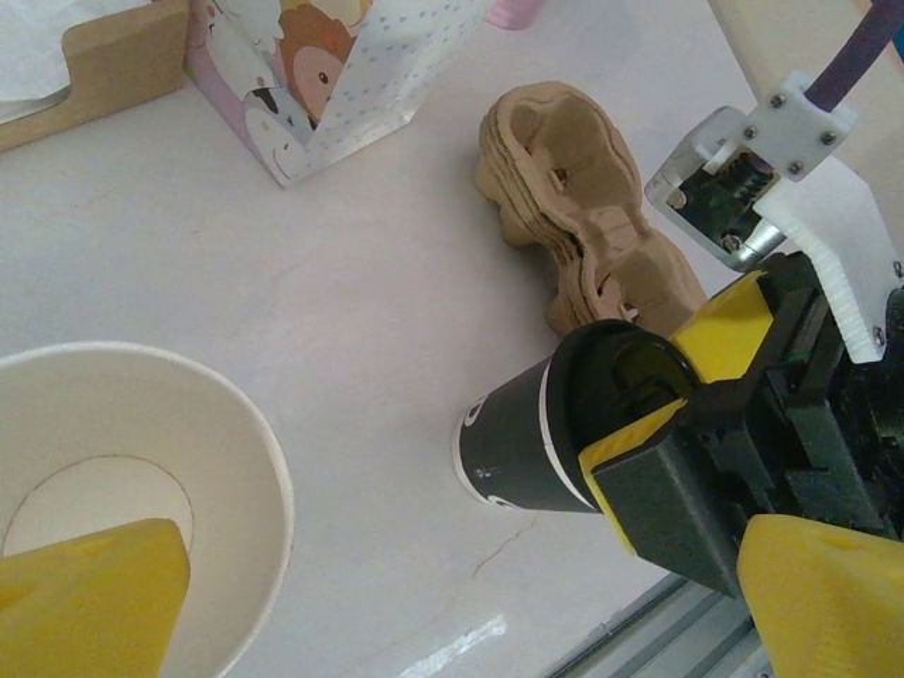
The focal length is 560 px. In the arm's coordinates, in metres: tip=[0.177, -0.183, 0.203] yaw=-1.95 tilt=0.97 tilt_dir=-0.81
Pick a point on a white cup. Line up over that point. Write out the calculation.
White cup: at (127, 480)
Spot straight below the gripper: (241, 563)
Gap right in the picture ≈ -0.051 m
Gap up in the picture ≈ 0.030 m
Picture right, in the arm's axes = (cos(yaw), sin(yaw)) = (cos(-1.95), sin(-1.95)) = (-0.370, -0.929)
Picture up, in the arm's axes = (-sin(yaw), cos(yaw)) = (0.929, -0.370)
Move = gap right × picture right + gap up × picture up = -0.051 × (-0.370, -0.929) + 0.030 × (0.929, -0.370) = (0.047, 0.036) m
Target = tip + move = (0.177, -0.183) + (0.047, 0.036) = (0.224, -0.147) m
Distance to move = √(0.047² + 0.036²) = 0.059 m
Lined up before moving (within 0.02 m)? 0.059 ≥ 0.02, so no
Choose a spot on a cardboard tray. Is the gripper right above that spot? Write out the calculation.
Cardboard tray: at (593, 240)
Spot straight below the gripper: (241, 563)
Gap right in the picture ≈ 0.174 m
Gap up in the picture ≈ 0.185 m
Picture right, in the arm's axes = (cos(yaw), sin(yaw)) = (cos(-1.95), sin(-1.95)) = (-0.370, -0.929)
Picture up, in the arm's axes = (-sin(yaw), cos(yaw)) = (0.929, -0.370)
Move = gap right × picture right + gap up × picture up = 0.174 × (-0.370, -0.929) + 0.185 × (0.929, -0.370) = (0.107, -0.230) m
Target = tip + move = (0.177, -0.183) + (0.107, -0.230) = (0.284, -0.413) m
Distance to move = √(0.107² + (-0.230)²) = 0.254 m
Lined up (within 0.02 m)? 0.254 ≥ 0.02, so no
